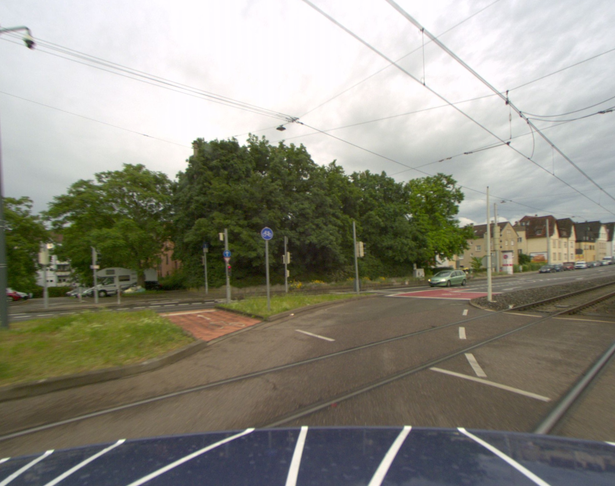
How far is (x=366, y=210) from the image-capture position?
32.8m

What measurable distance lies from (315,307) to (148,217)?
2676cm

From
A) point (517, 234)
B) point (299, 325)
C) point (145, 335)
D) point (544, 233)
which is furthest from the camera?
point (544, 233)

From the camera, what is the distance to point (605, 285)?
72.2 ft

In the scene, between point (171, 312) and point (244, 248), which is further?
point (244, 248)

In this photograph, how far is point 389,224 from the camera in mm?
36960

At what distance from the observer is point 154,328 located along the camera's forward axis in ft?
22.6

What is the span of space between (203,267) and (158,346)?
18852 millimetres

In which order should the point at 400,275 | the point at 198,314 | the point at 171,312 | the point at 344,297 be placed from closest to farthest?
1. the point at 198,314
2. the point at 171,312
3. the point at 344,297
4. the point at 400,275

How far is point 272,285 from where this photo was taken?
84.9 feet

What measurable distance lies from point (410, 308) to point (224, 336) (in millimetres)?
7097

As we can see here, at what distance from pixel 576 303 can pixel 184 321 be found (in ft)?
53.2

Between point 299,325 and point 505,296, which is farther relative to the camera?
point 505,296

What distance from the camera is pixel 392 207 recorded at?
36.3 m

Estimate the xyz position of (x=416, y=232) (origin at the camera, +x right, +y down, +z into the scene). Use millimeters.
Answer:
(12690, -1094, 35961)

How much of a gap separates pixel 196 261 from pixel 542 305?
21786 mm

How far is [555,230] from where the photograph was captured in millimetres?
78927

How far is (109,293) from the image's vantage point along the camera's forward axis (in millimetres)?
30896

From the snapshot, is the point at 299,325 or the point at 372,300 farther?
the point at 372,300

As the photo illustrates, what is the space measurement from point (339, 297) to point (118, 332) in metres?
10.2

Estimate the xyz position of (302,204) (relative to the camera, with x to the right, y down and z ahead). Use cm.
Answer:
(-42, -315, 2583)

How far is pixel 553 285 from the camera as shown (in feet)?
66.8

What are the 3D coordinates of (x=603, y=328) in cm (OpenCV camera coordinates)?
(718, 209, 731)
